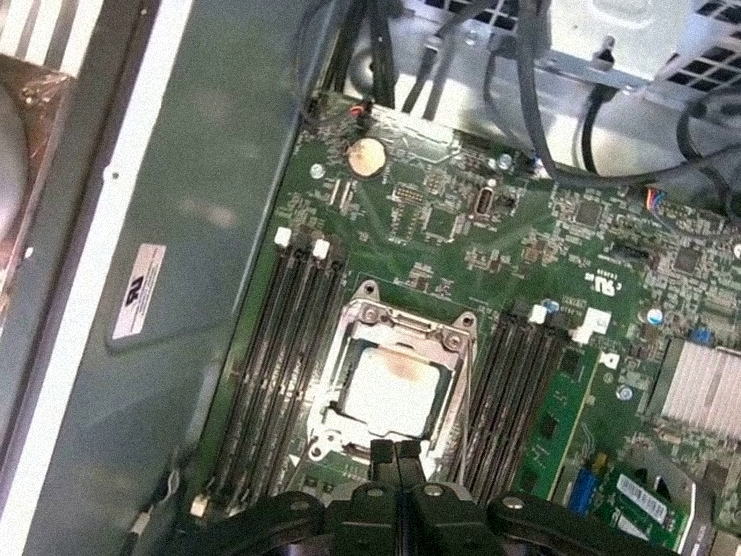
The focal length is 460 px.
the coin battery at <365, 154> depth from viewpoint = 24.2 cm.
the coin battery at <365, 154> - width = 2.0 cm.
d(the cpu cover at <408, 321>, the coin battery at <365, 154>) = 9.1 cm.
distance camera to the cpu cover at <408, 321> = 24.3 cm.
